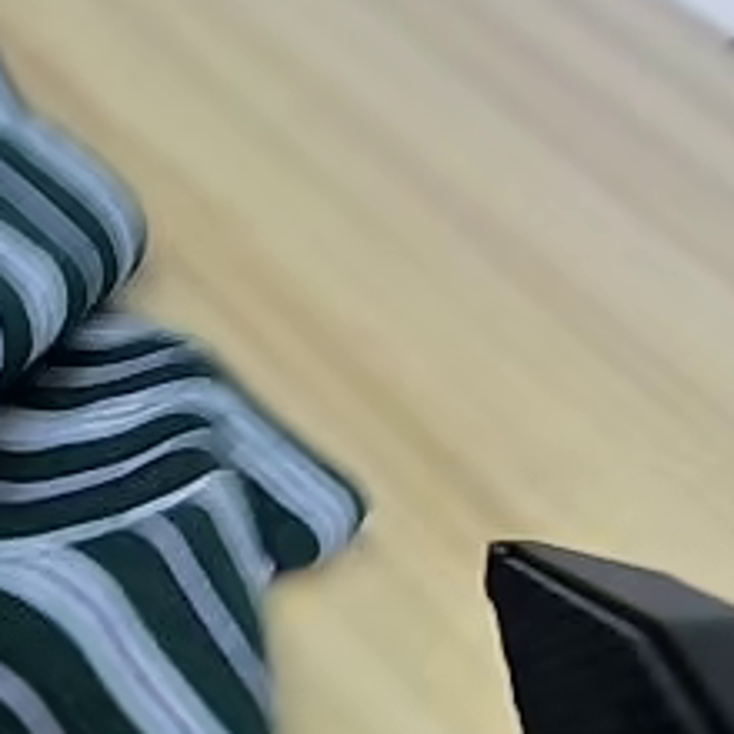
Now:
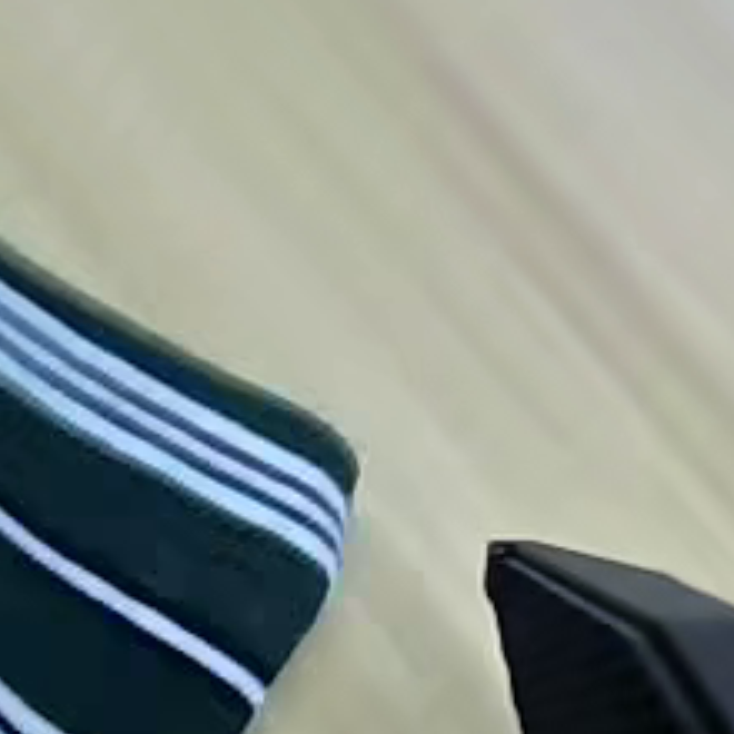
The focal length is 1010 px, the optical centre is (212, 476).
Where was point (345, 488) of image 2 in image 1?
moved
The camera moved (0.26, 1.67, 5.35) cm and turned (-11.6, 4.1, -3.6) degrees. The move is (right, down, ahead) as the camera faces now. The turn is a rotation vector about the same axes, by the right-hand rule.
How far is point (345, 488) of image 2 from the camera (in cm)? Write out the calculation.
Match in image 1: it moved, so can't triangulate
Estimated depth ≈ 13.1 cm
